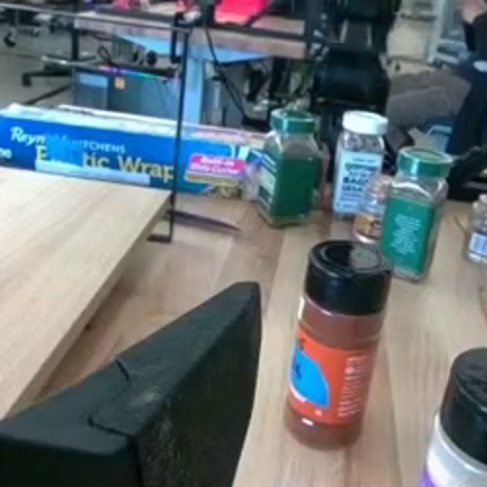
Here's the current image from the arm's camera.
Looking at the picture, what's the actual width of the brown-lidded jar at (x=339, y=337)? Roughly is fine.
41 mm.
how long is the thing, the brown-lidded jar at (x=339, y=337)
Roughly is fine.
102 mm.
How far apart are the purple-labelled jar at (x=486, y=445) and the brown-lidded jar at (x=339, y=337) in real space, point to point? Roughly is fine.
117 mm.
